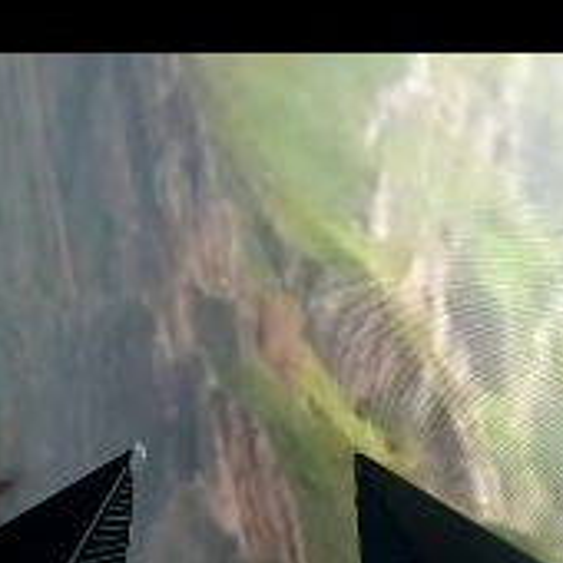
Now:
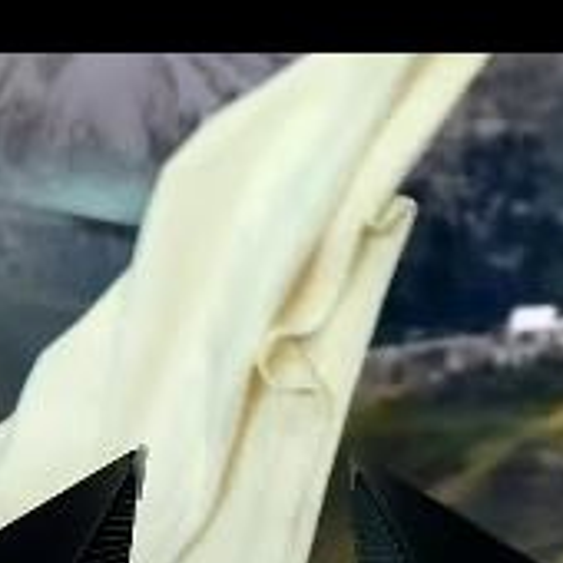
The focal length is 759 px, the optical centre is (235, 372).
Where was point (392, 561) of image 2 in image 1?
on the gripper
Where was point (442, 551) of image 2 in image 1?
on the gripper
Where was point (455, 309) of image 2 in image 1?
out of view
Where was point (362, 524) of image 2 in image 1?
on the gripper
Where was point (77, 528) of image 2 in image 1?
on the gripper
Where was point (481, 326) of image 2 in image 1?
out of view
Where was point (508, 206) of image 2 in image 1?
out of view
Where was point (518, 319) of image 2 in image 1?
out of view
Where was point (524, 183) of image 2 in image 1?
out of view
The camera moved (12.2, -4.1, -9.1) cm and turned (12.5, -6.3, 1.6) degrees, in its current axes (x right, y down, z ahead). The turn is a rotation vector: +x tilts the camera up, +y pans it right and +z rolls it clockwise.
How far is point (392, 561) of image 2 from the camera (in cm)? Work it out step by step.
Match in image 1: it moves with the camera, so can't triangulate
Depth by eye ≈ 14.2 cm
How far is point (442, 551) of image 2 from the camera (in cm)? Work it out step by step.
Match in image 1: it moves with the camera, so can't triangulate
Depth by eye ≈ 12.3 cm
